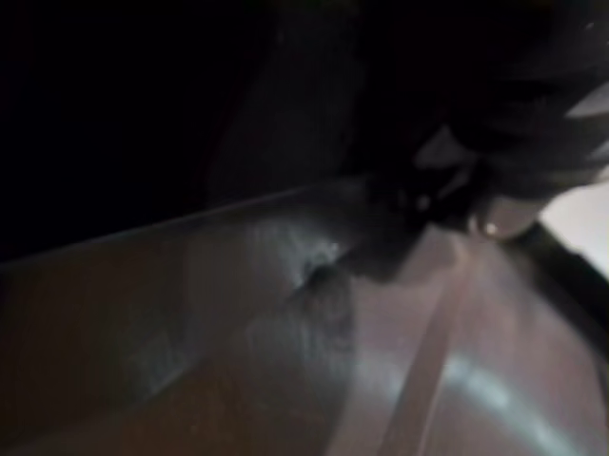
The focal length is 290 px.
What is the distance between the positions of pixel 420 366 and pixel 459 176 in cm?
5.8

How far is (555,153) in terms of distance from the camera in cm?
6.8

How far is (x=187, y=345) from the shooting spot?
6.1 centimetres

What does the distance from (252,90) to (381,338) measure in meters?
0.08

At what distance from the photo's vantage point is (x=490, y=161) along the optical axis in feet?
0.25

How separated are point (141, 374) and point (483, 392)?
13.9 cm

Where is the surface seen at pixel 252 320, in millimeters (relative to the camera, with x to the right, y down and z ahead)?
(-15, 20, 70)

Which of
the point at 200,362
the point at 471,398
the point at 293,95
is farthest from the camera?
the point at 471,398

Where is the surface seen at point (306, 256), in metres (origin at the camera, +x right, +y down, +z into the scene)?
(-0.002, 0.006, 0.086)

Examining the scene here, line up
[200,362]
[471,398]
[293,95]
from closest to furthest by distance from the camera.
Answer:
1. [200,362]
2. [293,95]
3. [471,398]

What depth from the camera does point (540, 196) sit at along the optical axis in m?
0.08

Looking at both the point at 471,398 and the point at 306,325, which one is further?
the point at 471,398

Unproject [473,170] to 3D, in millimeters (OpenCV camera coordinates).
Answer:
(45, -19, 82)

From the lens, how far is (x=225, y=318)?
68 mm

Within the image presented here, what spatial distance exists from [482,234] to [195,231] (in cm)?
8.9

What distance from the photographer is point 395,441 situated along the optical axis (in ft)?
0.23

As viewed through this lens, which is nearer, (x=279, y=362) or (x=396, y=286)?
(x=279, y=362)

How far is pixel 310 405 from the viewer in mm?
65

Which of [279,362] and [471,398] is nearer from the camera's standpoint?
[279,362]

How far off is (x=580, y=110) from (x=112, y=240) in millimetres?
127

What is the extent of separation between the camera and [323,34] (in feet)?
0.24

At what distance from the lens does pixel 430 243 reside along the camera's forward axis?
0.12 metres

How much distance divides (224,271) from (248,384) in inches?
1.06
